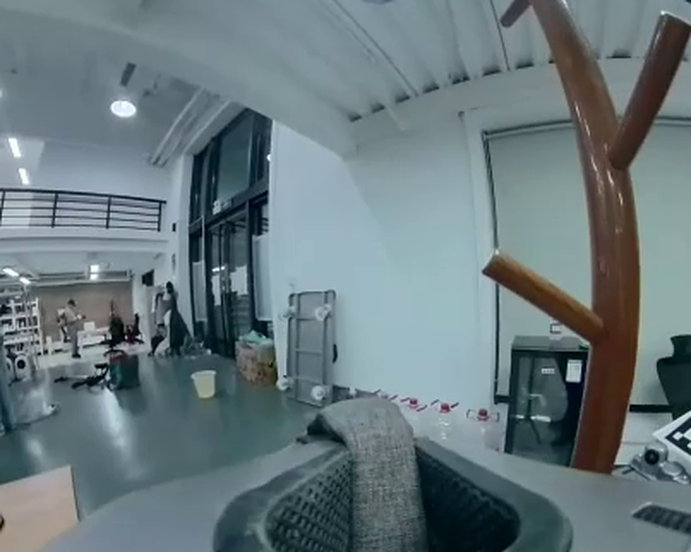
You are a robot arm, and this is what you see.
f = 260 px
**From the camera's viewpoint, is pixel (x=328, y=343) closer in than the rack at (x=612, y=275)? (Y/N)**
N

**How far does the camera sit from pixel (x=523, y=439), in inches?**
38.1

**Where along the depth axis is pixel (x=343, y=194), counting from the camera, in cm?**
244.7

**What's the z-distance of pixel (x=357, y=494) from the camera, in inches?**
2.9

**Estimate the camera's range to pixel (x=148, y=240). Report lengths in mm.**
4943

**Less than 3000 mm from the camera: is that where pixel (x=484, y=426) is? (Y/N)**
Y

